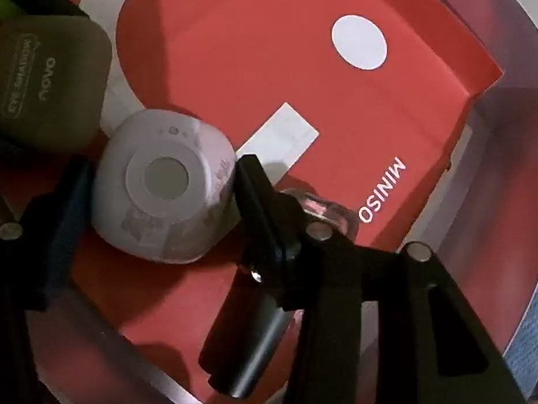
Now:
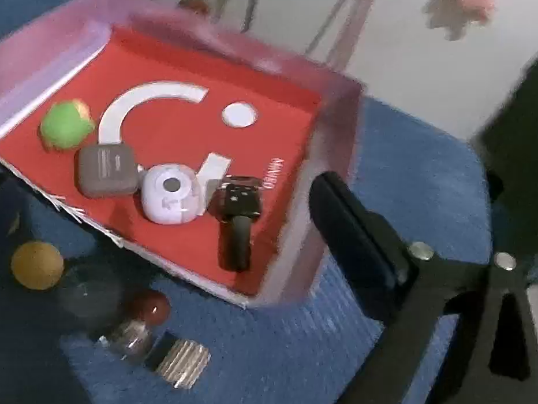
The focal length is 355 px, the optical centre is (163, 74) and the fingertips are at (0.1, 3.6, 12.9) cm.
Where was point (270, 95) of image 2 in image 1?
[417, 26]
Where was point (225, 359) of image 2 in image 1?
out of view
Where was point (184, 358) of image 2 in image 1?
out of view
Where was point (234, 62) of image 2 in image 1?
out of view
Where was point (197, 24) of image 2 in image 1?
out of view
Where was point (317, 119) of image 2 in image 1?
[474, 105]
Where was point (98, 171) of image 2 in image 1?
[7, 83]
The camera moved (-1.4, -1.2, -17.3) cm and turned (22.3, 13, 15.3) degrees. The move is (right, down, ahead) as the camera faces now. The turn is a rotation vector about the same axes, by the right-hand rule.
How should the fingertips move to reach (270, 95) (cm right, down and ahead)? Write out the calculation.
Same point in image 1: (417, 26)
Lens distortion: too large to triangulate
Estimated depth ~ 36.5 cm
Right of the camera ~ 11.4 cm
Down from the camera ~ 2.2 cm
Offset = (right, down, depth) - fingertips = (11.4, 2.2, 36.5) - (0.1, 3.6, 12.9) = (11.3, -1.4, 23.6) cm
If I closed now, would that point be between the fingertips? no
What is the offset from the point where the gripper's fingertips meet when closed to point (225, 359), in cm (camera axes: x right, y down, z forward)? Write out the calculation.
Same point in image 1: out of view, so can't triangulate
Estimated depth ~ 17.5 cm
Right of the camera ~ 4.1 cm
Down from the camera ~ 18.8 cm
Offset = (right, down, depth) - fingertips = (4.1, 18.8, 17.5) - (0.1, 3.6, 12.9) = (4.0, 15.2, 4.6) cm
If I closed now, would that point be between the fingertips? no
